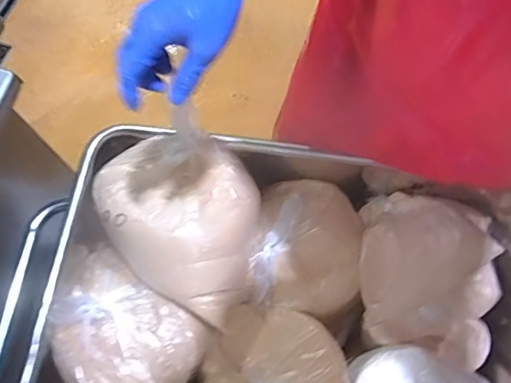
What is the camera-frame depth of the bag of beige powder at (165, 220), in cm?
76.8
